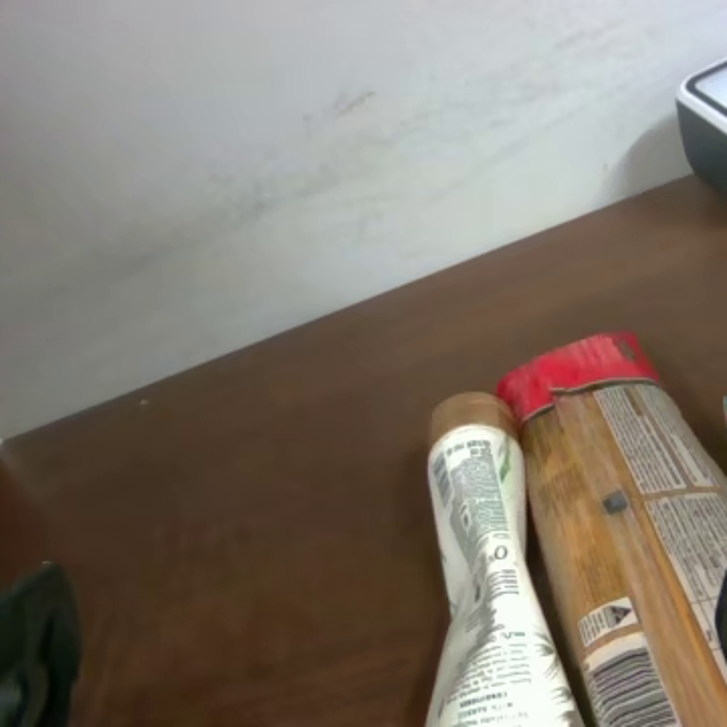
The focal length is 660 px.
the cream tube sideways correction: 3.4 centimeters right
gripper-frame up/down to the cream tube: 11.9 centimeters down
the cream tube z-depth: 22.0 centimeters
